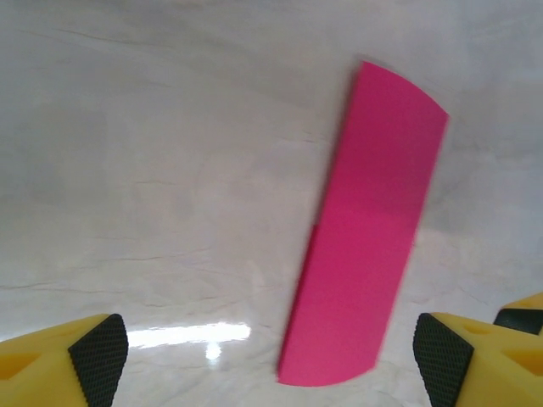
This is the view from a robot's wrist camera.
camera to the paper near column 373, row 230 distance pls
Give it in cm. 22
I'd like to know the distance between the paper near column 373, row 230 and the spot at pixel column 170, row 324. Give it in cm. 14
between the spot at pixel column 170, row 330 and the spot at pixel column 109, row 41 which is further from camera spot at pixel column 170, row 330
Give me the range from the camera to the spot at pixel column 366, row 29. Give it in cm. 19
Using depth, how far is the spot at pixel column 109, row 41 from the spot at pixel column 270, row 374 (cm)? 19
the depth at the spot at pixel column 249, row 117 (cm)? 16
